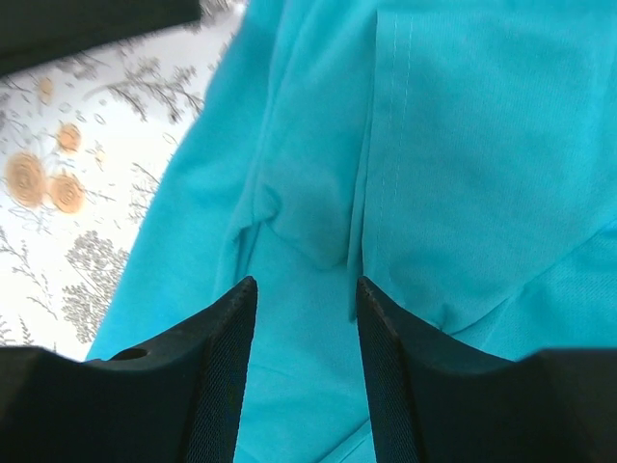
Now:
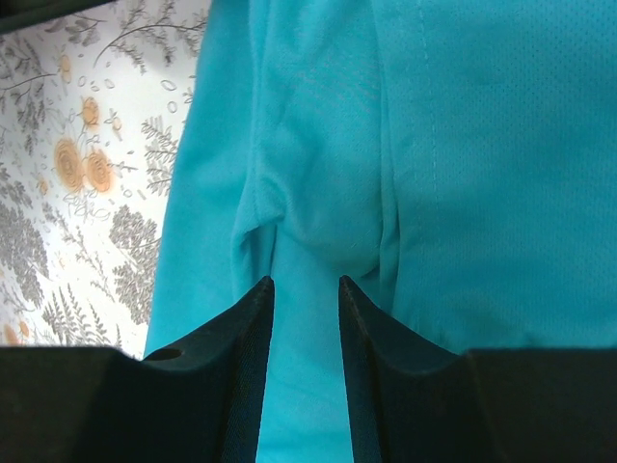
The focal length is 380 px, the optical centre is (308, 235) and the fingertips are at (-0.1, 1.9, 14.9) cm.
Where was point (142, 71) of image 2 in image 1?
[142, 120]
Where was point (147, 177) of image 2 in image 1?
[127, 210]
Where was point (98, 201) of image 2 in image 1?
[59, 220]
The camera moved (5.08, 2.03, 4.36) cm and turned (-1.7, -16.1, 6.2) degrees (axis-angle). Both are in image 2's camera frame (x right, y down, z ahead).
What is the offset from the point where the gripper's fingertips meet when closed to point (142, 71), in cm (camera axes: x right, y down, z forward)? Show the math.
Same point in image 1: (142, 120)
Lens distortion: small
With the camera's turn undone = (142, 120) rotated by (1.7, 16.1, -6.2) degrees = (246, 129)
Disparity in x = 246 - 142 = 104 px
Pixels from centre = 246 - 308 = -62 px
Depth = (focal length * move right - pixels from centre * move ahead) / disparity = (380 * 5.08 - (-62) * 4.36) / 104 = (1930.4 - (-270.32)) / 104 = 2200.72 / 104 = 21.2 cm
Right of the camera ≈ -9.4 cm
Down from the camera ≈ -9.3 cm
Offset = (right, down, depth) - fingertips = (-9.4, -9.3, 21.2) - (-0.1, 1.9, 14.9) = (-9.3, -11.2, 6.3) cm
Between the fingers? no
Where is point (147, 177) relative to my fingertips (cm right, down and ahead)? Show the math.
Same point in image 1: (127, 210)
Lens distortion: small
With the camera's turn undone = (127, 210) rotated by (1.7, 16.1, -6.2) degrees = (243, 214)
Disparity in x = 243 - 147 = 96 px
Pixels from centre = 243 - 308 = -65 px
Depth = (focal length * move right - pixels from centre * move ahead) / disparity = (380 * 5.08 - (-65) * 4.36) / 96 = (1930.4 - (-283.4)) / 96 = 2213.8 / 96 = 23.1 cm
Right of the camera ≈ -9.9 cm
Down from the camera ≈ -3.6 cm
Offset = (right, down, depth) - fingertips = (-9.9, -3.6, 23.1) - (-0.1, 1.9, 14.9) = (-9.8, -5.5, 8.2) cm
Between the fingers? no
